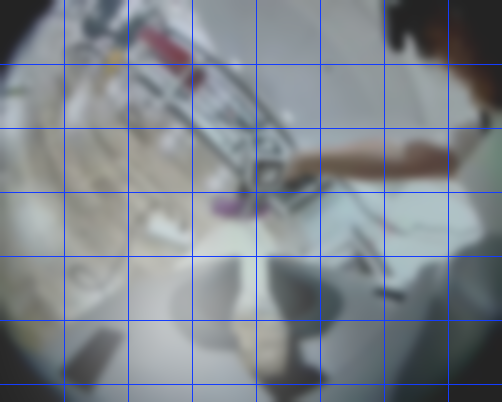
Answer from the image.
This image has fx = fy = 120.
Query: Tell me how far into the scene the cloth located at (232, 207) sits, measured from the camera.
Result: I'd estimate 31.7 centimetres.
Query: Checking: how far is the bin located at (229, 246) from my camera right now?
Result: I'd estimate 25.5 centimetres.
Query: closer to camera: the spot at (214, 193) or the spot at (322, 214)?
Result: The spot at (214, 193), it seems.
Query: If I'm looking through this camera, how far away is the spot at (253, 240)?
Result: It's 32.3 centimetres away.
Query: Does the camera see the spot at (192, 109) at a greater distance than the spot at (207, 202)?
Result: yep
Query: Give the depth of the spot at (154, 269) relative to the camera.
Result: Somewhere near 38.4 centimetres.
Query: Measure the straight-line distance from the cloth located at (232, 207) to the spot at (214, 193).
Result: I'd say 84.0 centimetres.
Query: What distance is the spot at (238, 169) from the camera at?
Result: The spot at (238, 169) sits about 198.5 centimetres away.
